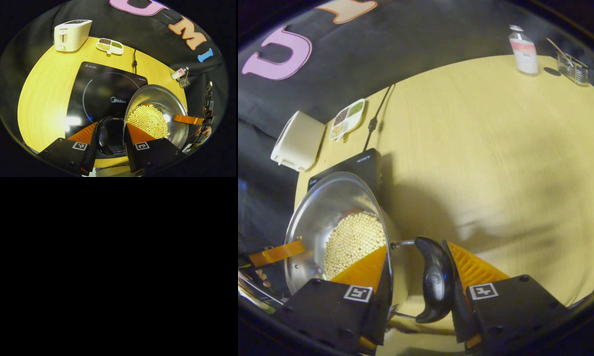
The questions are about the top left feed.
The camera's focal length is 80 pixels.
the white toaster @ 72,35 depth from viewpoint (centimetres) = 18.5
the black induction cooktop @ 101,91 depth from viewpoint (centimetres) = 21.2
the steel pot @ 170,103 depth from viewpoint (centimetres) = 22.8
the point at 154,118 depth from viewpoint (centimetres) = 21.3
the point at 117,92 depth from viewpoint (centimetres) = 23.2
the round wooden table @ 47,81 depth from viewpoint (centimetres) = 18.1
